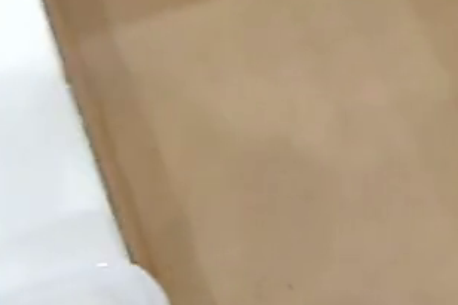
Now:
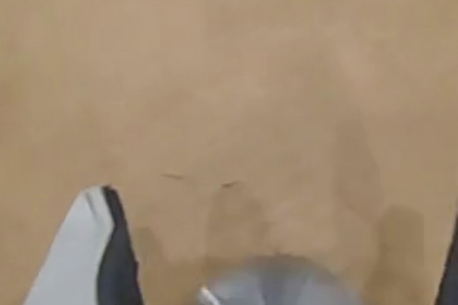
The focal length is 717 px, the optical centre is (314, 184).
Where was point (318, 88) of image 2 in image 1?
[394, 159]
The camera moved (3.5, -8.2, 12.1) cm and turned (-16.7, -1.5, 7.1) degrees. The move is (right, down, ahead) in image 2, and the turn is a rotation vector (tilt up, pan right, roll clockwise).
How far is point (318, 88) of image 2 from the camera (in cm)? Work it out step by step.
Match in image 1: (394, 159)
Lens distortion: small
Corrected for the turn = (394, 159) rotated by (16.7, 1.5, -7.1) degrees = (401, -70)
Shift in y = -70 − 88 = -158 px
Pixels from centre = -70 − 184 = -254 px
Depth = (focal length × move down − pixels from centre × move ahead) ÷ shift = (717 × (-8.2) − (-254) × 12.1) ÷ (-158) = (-5879.4 − (-3073.4)) ÷ (-158) = -2806 ÷ (-158) = 17.8 cm
